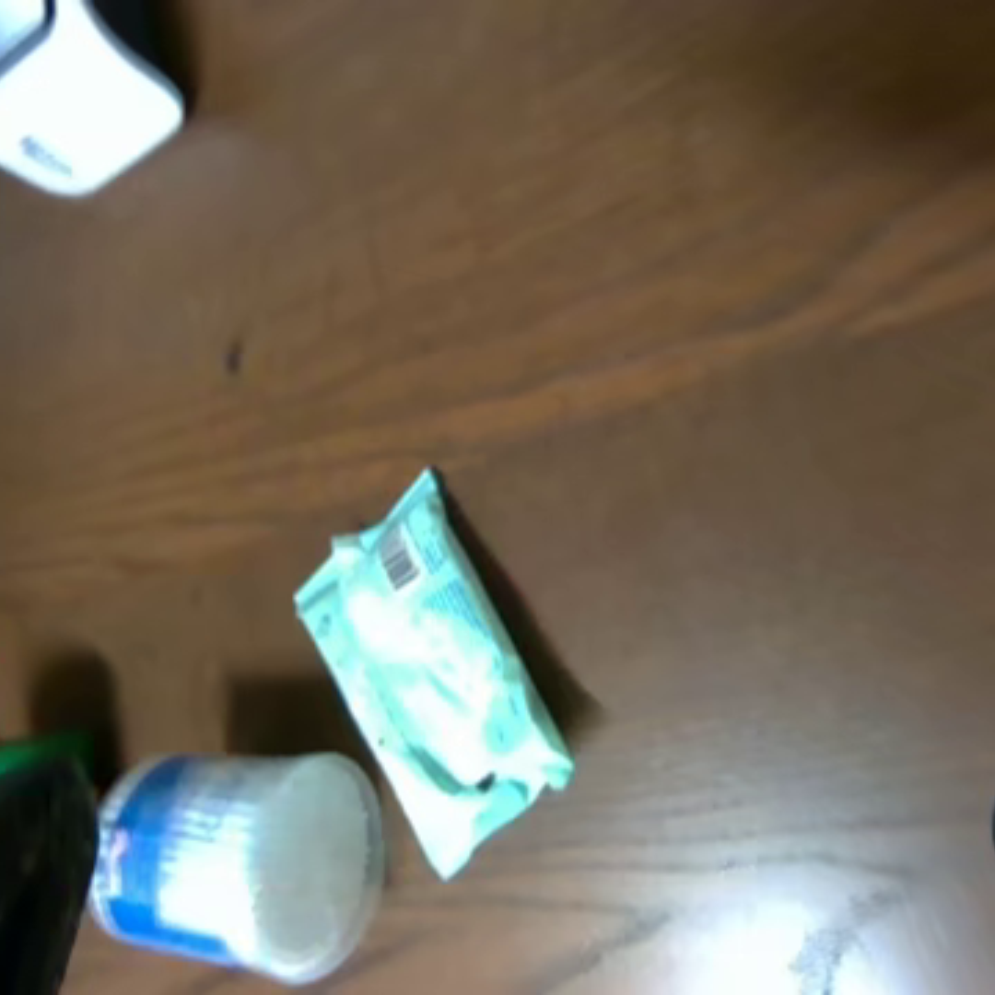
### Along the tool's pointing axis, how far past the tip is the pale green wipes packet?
About 8.7 inches, forward only.

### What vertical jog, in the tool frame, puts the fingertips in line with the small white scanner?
2.5 inches up relative to the gripper axis.

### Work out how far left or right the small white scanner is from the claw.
8.1 inches left to line up with the small white scanner.

